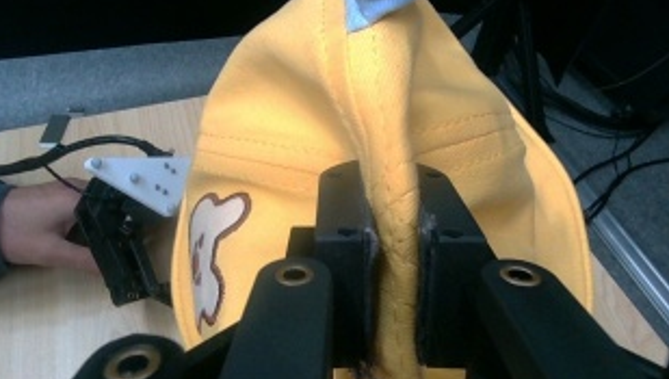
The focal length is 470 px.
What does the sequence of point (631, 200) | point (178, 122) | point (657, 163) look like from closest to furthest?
point (178, 122) < point (631, 200) < point (657, 163)

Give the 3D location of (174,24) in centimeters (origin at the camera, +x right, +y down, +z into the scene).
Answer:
(-49.1, -50.5, 142.7)

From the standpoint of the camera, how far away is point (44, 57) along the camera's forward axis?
1453 millimetres

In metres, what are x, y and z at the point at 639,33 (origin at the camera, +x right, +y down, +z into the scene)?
(0.826, -0.423, 1.261)

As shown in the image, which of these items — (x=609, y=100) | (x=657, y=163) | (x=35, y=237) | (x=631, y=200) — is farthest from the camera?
(x=609, y=100)

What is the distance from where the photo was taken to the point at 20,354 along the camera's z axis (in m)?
0.39

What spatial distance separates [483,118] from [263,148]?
64 mm

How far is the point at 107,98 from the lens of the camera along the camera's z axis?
1385mm

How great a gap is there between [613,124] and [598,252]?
0.51 meters

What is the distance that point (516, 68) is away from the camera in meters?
1.61

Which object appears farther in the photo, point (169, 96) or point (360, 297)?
point (169, 96)

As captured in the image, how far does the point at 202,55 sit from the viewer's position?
151.0cm

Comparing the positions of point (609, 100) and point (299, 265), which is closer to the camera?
point (299, 265)

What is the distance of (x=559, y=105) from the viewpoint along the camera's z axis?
1.57 metres

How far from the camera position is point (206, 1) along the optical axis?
1401mm

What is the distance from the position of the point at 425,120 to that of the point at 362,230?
0.05 metres

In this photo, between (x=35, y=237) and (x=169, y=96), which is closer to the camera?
(x=35, y=237)

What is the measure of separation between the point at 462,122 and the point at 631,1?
144.4 centimetres

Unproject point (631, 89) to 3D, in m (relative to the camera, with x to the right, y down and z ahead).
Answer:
(0.878, -0.296, 1.383)

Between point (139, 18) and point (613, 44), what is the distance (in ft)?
4.53

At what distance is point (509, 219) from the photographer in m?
0.15

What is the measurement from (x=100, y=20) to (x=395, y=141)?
1514mm

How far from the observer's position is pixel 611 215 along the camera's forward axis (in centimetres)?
133.6
